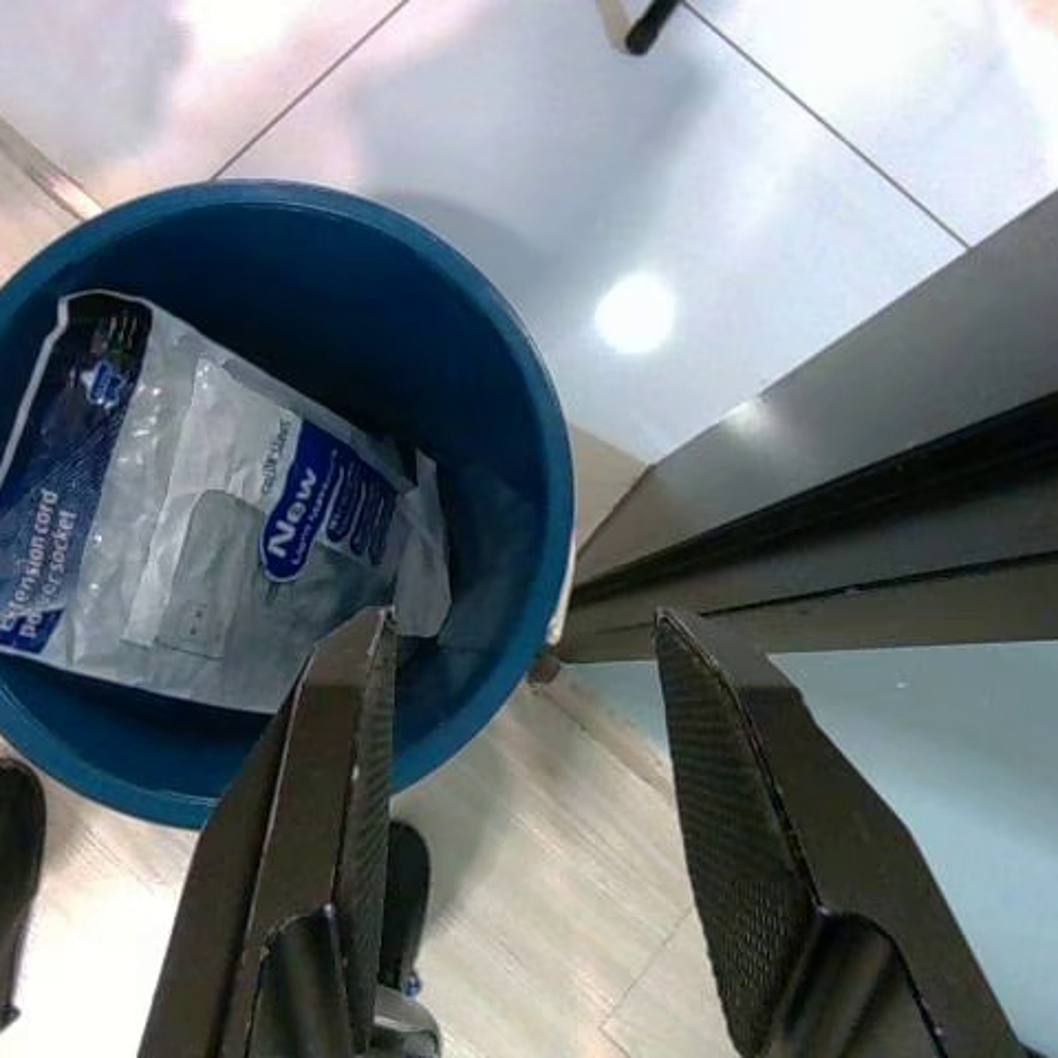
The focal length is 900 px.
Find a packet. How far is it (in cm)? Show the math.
Position in the image: (190, 541)
Edge pixels: (173, 697), (266, 373)
Apparent span = √((266 - 173)² + (697 - 373)²) = 337 px
Actual span ≈ 18.3 cm
Depth = focal length × actual span / apparent span = 900 × 18.3 / 337 = 48.9 cm
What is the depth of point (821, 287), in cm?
77.7
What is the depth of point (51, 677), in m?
0.448
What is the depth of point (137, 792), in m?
0.392
